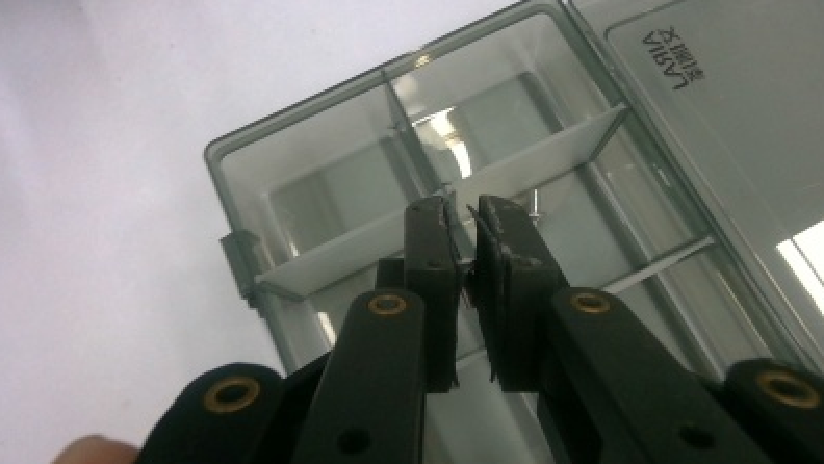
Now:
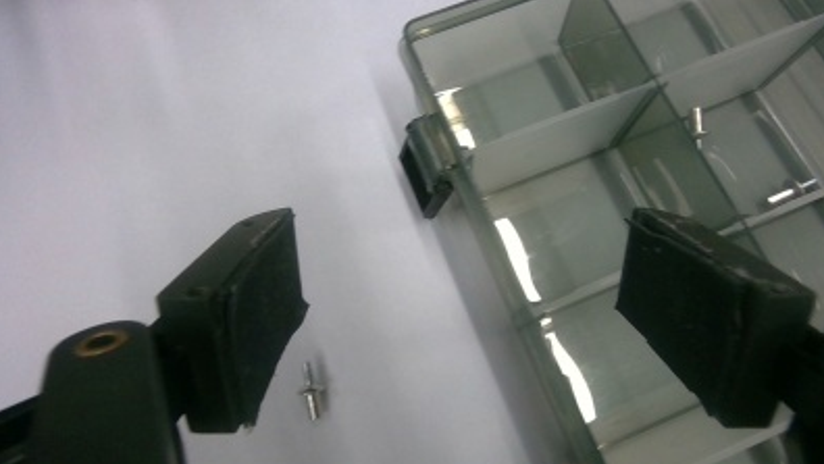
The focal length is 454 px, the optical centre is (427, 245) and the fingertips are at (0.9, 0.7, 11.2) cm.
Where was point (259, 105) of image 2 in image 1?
[112, 204]
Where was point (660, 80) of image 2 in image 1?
[448, 188]
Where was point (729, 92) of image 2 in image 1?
[565, 164]
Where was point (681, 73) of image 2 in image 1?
[477, 176]
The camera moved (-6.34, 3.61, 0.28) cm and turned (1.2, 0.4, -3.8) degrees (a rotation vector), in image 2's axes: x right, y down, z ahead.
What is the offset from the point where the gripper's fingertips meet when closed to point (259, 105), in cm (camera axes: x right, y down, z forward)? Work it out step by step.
Same point in image 1: (112, 204)
Lens distortion: small
Corrected for the turn = (112, 204) rotated by (-1.2, -0.4, 3.8) degrees = (111, 192)
Disparity in x = 111 - 259 = -148 px
Pixels from centre = 111 - 427 = -316 px
Depth = (focal length * move right - pixels from centre * move ahead) / disparity = (454 * (-6.34) - (-316) * 0.28) / (-148) = (-2878.36 - (-88.48)) / (-148) = -2789.88 / (-148) = 18.9 cm
Right of the camera = (x - centre x) * depth / focal length = (259 - 427) * 18.9 / 454 = -7.0 cm
Down from the camera = (y - centre y) * depth / focal length = (105 - 245) * 18.9 / 454 = -5.8 cm
From the fingertips = (right, down, depth) - fingertips = (-7.0, -5.8, 18.9) - (0.9, 0.7, 11.2) = (-7.9, -6.5, 7.7) cm
Between the fingers? no
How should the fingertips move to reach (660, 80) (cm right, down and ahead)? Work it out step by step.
Same point in image 1: (448, 188)
Lens distortion: small
Corrected for the turn = (448, 188) rotated by (-1.2, -0.4, 3.8) degrees = (448, 199)
Disparity in x = 448 - 660 = -212 px
Pixels from centre = 448 - 427 = 21 px
Depth = (focal length * move right - pixels from centre * move ahead) / disparity = (454 * (-6.34) - 21 * 0.28) / (-212) = (-2878.36 - 5.88) / (-212) = -2884.24 / (-212) = 13.6 cm
Right of the camera = (x - centre x) * depth / focal length = (660 - 427) * 13.6 / 454 = 7.0 cm
Down from the camera = (y - centre y) * depth / focal length = (80 - 245) * 13.6 / 454 = -4.9 cm
From the fingertips = (right, down, depth) - fingertips = (7.0, -4.9, 13.6) - (0.9, 0.7, 11.2) = (6.1, -5.6, 2.4) cm
Between the fingers? no
